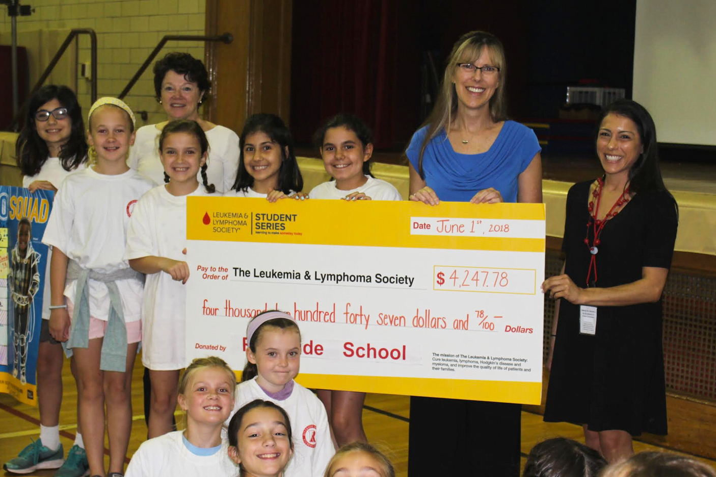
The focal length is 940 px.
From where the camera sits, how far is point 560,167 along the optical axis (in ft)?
21.8

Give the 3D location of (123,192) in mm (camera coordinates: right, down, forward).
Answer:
(-827, -164, 3287)

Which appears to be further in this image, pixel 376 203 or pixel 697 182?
pixel 697 182

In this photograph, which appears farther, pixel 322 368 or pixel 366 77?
pixel 366 77

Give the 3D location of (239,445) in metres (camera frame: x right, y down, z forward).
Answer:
(-0.29, 0.51, 2.32)

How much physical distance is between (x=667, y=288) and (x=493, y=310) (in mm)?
1866

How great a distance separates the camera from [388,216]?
111 inches

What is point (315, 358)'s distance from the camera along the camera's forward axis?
2900mm

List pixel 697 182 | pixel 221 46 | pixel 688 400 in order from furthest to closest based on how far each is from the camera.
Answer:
pixel 221 46 → pixel 697 182 → pixel 688 400

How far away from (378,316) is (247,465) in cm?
73

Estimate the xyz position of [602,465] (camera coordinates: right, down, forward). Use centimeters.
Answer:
(48, 45, 185)

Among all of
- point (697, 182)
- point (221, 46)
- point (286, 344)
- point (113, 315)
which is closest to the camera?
point (286, 344)

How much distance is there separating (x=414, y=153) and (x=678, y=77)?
5232 mm

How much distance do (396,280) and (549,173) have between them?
343 centimetres

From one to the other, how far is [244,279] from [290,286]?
0.51ft

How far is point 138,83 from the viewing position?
30.6 ft

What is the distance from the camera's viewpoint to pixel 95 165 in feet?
10.9

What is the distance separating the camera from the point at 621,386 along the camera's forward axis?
2.68 m

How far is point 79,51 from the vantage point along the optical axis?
1052cm

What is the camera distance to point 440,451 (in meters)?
2.76

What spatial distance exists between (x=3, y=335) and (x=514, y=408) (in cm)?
211

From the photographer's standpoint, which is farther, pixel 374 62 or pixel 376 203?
pixel 374 62

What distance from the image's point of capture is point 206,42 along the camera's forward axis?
8.26 meters
